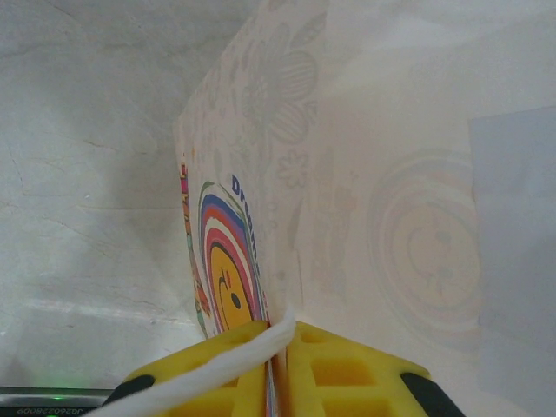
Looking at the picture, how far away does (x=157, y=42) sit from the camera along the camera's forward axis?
29.4 cm

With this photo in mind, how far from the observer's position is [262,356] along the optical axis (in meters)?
0.071

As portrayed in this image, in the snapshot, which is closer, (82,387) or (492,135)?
(492,135)

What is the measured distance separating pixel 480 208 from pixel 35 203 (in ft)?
1.159

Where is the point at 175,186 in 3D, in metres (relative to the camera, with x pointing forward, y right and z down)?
(0.313, -0.090, -0.021)

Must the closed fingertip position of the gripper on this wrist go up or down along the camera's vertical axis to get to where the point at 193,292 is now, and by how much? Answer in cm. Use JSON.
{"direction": "down", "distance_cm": 4.5}

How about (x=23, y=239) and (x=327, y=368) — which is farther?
(x=23, y=239)

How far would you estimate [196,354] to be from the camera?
0.233ft

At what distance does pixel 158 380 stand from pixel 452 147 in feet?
0.905

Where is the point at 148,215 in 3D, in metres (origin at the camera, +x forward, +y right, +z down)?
(0.307, -0.112, 0.005)

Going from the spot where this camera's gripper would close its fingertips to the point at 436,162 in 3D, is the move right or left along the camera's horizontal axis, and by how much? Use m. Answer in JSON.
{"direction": "right", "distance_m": 0.130}

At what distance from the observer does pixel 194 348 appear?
0.073 m

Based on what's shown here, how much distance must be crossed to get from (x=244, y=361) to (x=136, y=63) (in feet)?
0.960

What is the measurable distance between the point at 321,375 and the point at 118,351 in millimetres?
299

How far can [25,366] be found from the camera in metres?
0.282

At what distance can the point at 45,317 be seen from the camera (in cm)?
28.4

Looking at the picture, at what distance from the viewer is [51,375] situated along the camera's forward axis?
0.290 meters

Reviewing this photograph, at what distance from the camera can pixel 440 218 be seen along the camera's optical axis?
0.891ft

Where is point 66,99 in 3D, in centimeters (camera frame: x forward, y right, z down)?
(27.3, -16.7, -8.9)

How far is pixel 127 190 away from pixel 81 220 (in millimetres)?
44

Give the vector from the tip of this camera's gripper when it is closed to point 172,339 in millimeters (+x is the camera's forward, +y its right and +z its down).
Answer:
(234, -98, 90)

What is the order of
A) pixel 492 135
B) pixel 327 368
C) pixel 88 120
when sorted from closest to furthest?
pixel 327 368, pixel 492 135, pixel 88 120

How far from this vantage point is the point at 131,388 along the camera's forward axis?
0.059 meters

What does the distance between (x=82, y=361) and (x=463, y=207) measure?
34.8 centimetres

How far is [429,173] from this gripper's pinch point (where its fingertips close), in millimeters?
228

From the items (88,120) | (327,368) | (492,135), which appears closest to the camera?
(327,368)
